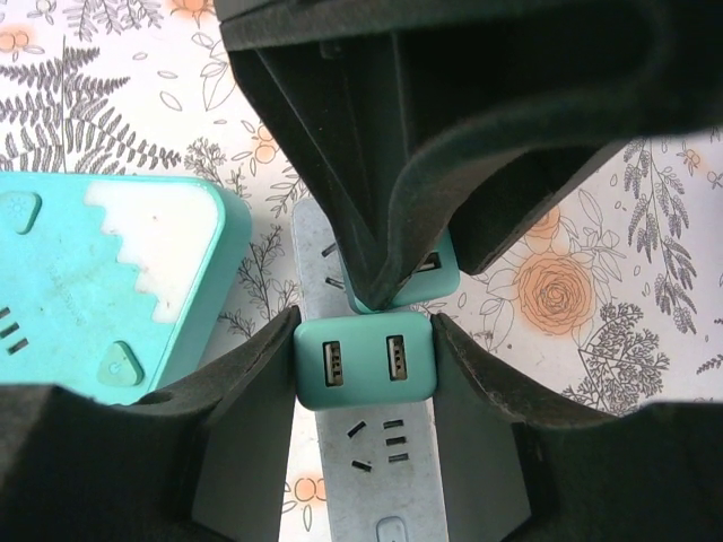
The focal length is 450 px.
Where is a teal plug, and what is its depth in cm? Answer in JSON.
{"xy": [375, 358], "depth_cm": 12.4}
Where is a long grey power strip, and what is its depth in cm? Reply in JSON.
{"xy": [380, 460], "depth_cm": 15.4}
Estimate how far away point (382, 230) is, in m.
0.105
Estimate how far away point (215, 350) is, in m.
0.192
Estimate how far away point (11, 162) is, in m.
0.193
